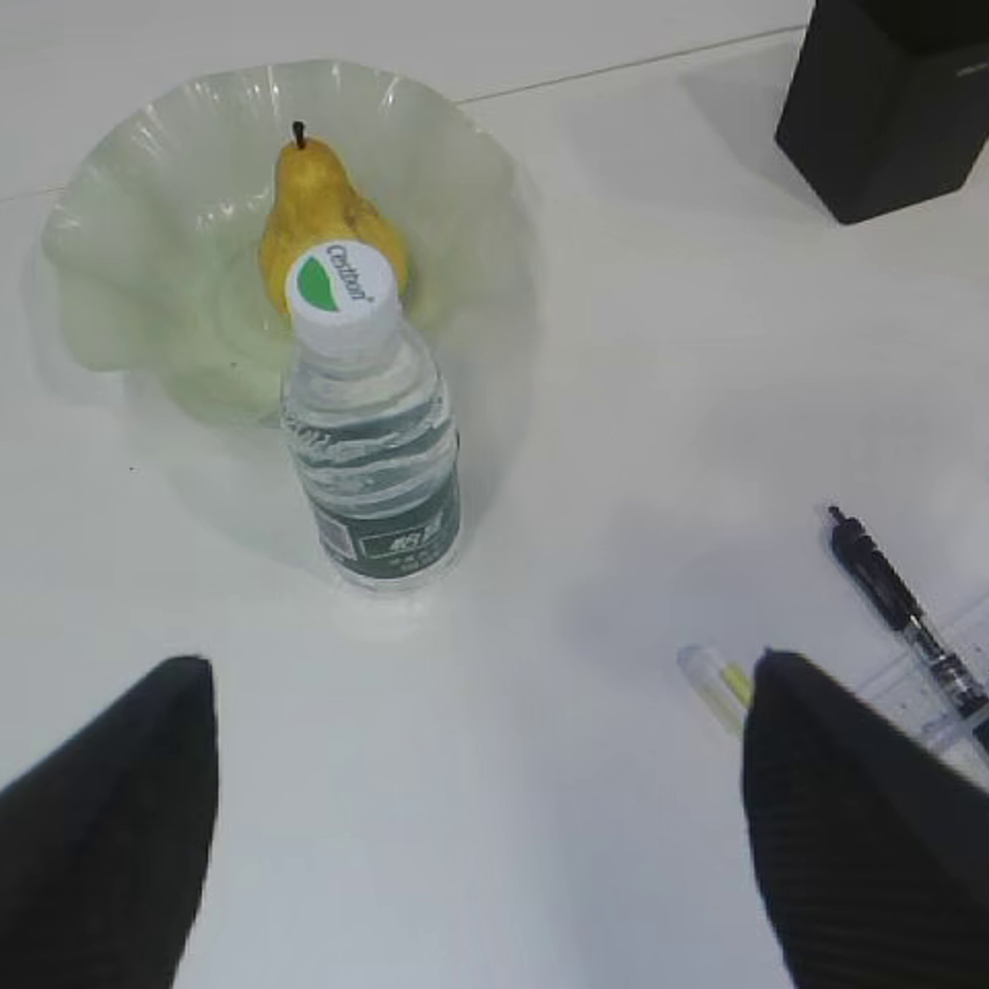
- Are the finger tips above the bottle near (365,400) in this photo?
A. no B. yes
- A
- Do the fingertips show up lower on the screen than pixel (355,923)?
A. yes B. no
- B
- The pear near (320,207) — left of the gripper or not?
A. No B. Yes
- B
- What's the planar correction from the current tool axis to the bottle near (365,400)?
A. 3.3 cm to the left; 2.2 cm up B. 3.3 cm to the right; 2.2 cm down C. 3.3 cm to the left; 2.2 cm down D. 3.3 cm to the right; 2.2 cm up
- C
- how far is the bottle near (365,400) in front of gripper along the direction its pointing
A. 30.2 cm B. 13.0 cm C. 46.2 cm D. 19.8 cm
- D
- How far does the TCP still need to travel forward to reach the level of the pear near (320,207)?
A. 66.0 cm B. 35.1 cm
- B
